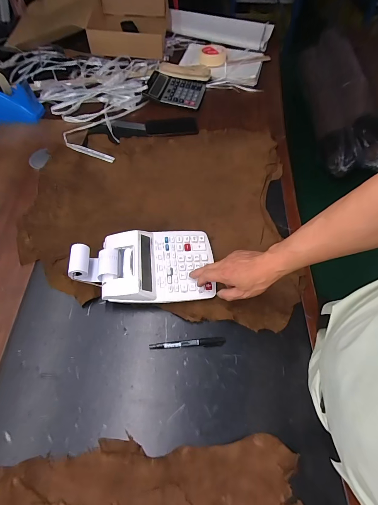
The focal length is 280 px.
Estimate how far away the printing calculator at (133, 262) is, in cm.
56.9
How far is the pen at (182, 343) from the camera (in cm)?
51.3
